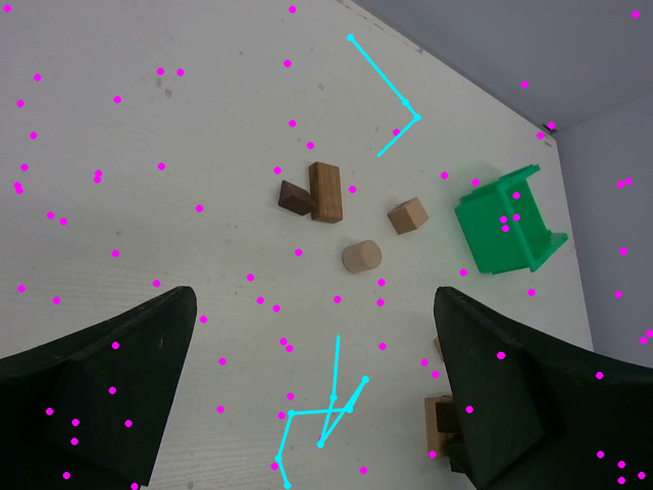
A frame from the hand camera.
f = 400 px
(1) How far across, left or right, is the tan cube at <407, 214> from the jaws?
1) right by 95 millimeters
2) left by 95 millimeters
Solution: 1) right by 95 millimeters
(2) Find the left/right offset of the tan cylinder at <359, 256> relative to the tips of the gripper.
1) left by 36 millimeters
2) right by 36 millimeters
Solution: 2) right by 36 millimeters
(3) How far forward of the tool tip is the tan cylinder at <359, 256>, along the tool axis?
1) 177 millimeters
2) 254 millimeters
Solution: 1) 177 millimeters
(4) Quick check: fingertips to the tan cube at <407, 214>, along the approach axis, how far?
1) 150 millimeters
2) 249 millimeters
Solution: 2) 249 millimeters
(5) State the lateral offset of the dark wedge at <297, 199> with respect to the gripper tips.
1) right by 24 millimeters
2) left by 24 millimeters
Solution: 2) left by 24 millimeters
